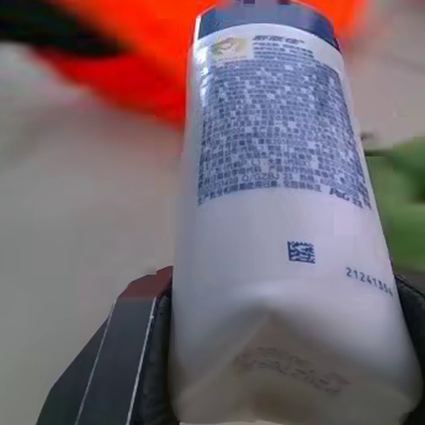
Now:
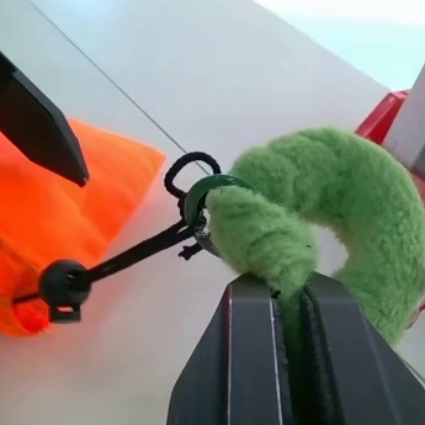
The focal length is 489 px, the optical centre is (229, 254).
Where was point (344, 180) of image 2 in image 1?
moved
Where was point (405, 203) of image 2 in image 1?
moved
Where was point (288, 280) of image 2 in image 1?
moved
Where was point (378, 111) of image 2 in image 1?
out of view
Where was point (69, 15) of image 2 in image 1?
out of view
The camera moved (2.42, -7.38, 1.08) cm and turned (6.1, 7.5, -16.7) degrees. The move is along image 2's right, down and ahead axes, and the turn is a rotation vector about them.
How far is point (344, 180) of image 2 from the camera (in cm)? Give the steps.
In image 1: it moved, so can't triangulate
Estimated depth ~ 11.3 cm
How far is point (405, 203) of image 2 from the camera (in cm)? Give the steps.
In image 1: it moved, so can't triangulate
Estimated depth ~ 10.7 cm
